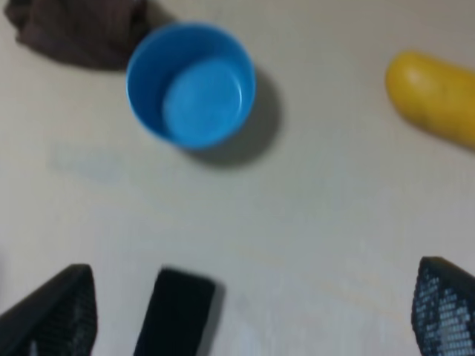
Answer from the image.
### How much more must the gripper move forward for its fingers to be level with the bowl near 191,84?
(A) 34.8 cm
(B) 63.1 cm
(A)

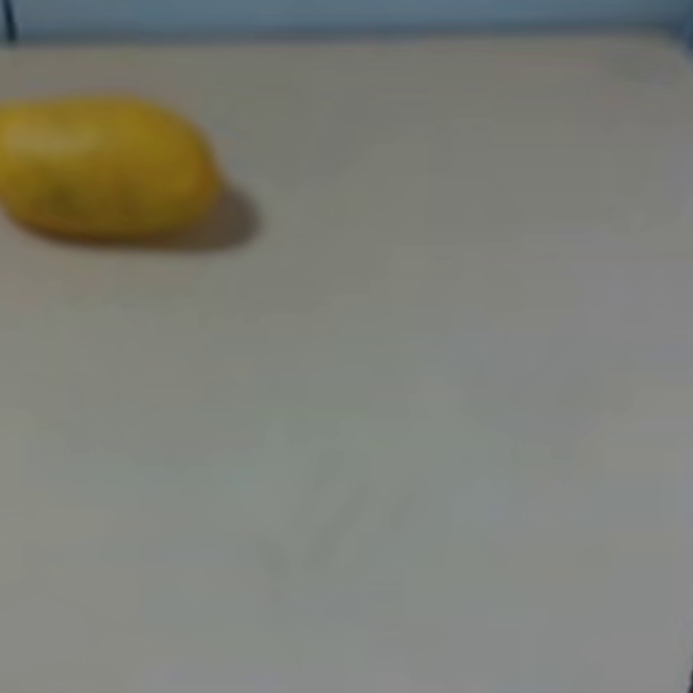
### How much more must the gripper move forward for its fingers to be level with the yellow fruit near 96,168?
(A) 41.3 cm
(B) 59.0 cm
(A)

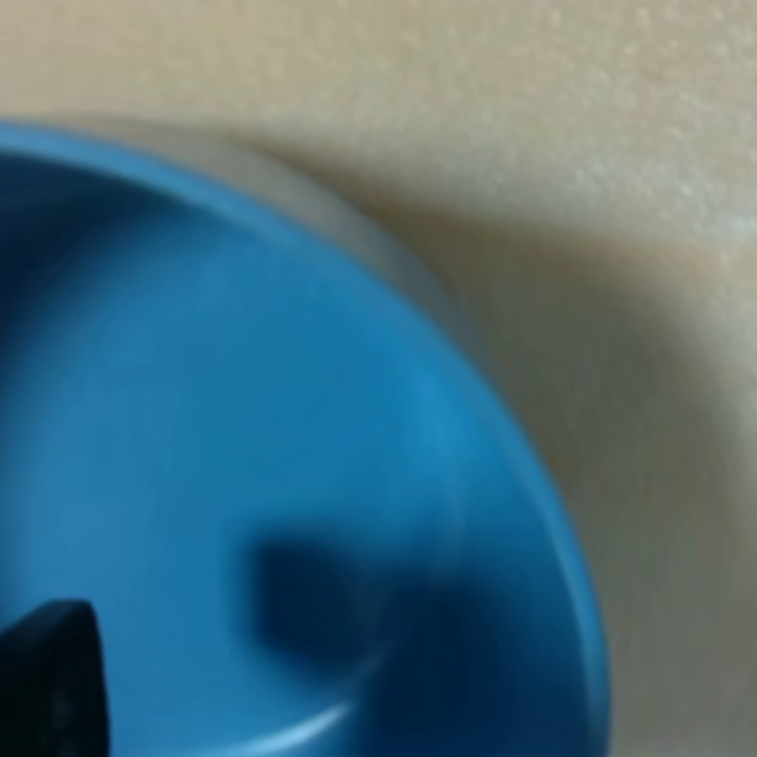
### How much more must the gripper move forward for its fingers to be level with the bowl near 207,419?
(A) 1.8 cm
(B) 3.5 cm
(B)

